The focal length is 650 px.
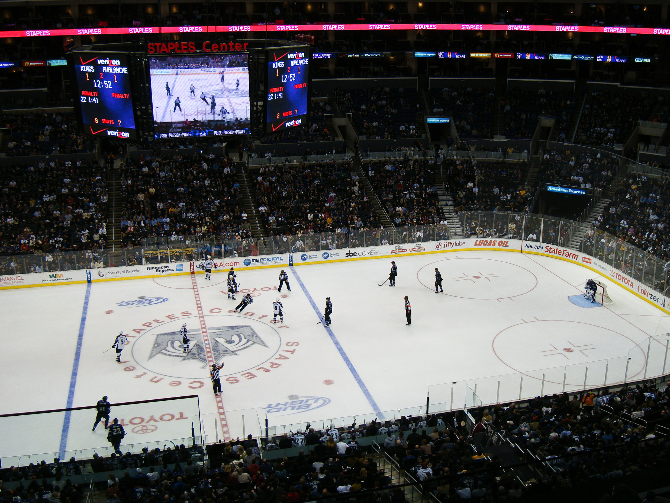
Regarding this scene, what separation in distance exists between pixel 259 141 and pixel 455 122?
13860 mm

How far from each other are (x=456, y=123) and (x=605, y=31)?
1174 cm

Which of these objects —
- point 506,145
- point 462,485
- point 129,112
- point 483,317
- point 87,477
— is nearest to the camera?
point 462,485

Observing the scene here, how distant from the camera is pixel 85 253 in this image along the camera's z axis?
102 feet

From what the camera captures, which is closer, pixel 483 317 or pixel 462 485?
pixel 462 485

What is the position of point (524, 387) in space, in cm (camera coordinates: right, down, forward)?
(548, 391, 1881)

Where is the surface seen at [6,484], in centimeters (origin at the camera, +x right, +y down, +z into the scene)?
(-665, 471, 1322)

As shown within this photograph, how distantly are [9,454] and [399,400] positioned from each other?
1092cm

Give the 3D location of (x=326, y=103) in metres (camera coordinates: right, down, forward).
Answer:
(-0.60, -10.32, 45.50)

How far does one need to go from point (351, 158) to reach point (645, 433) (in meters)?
29.3

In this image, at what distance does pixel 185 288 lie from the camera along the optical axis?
3045 centimetres

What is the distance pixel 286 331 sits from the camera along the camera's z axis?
25518 millimetres

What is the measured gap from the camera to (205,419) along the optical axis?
18333 mm

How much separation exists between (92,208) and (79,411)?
20424 millimetres

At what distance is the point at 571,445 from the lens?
13767 millimetres

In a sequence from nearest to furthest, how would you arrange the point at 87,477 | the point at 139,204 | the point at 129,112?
the point at 87,477 < the point at 129,112 < the point at 139,204

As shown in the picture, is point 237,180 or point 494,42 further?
point 494,42

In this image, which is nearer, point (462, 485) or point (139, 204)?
point (462, 485)

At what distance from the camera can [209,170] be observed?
38197mm

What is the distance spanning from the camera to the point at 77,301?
29046 mm

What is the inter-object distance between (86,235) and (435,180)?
20.7 m

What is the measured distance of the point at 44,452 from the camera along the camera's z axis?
15102 mm

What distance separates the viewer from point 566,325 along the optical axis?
25.8 m
